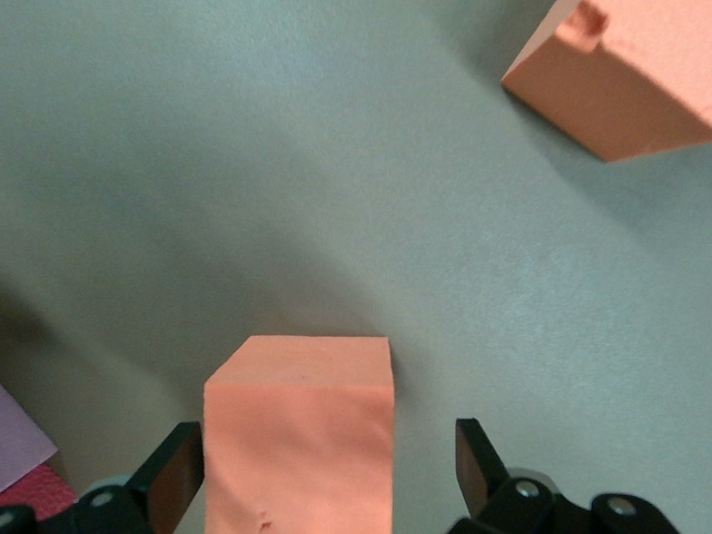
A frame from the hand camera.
<question>Homework: given the wrist camera view, must the robot's hand move up or down to point directly at the orange block seen at (300, 406)?</question>
<answer>up</answer>
<question>Determine the left-right offset of the orange block seen at (300, 406) from the fingertips.</question>
<answer>0.3 inches to the left</answer>
